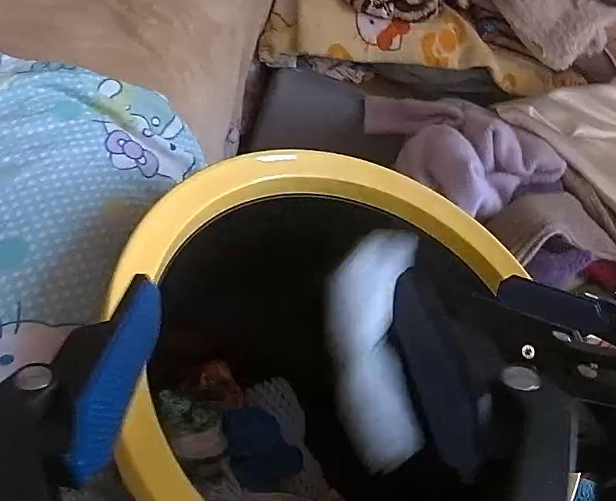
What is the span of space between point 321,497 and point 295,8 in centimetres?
72.0

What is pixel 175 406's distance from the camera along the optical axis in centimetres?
34.1

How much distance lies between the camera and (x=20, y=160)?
243 millimetres

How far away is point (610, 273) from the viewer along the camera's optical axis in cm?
58.6

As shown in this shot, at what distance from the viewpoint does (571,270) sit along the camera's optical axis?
0.509m

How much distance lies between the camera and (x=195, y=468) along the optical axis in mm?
319

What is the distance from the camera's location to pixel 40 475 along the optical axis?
5.7 cm

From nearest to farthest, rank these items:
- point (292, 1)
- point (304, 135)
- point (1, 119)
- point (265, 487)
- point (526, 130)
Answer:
point (1, 119)
point (265, 487)
point (526, 130)
point (292, 1)
point (304, 135)

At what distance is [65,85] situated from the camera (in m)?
0.280

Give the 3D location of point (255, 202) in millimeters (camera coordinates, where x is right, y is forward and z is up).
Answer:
(-30, 276, 27)

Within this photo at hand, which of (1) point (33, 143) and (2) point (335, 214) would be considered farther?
(2) point (335, 214)

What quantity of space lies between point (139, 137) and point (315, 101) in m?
0.531

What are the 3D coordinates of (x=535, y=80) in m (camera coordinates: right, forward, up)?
(0.428, 0.781, 0.297)

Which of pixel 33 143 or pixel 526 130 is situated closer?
pixel 33 143

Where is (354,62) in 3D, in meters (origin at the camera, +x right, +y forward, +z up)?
(0.084, 0.789, 0.324)

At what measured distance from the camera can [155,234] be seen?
212 millimetres

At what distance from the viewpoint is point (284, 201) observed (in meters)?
0.290

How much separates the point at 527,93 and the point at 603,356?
79.0 cm

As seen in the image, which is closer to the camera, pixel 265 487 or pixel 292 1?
pixel 265 487

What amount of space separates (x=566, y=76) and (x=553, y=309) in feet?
2.441

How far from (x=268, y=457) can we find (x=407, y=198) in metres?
0.235

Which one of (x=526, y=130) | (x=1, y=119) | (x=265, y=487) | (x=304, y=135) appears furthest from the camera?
(x=304, y=135)

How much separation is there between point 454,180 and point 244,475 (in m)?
0.398
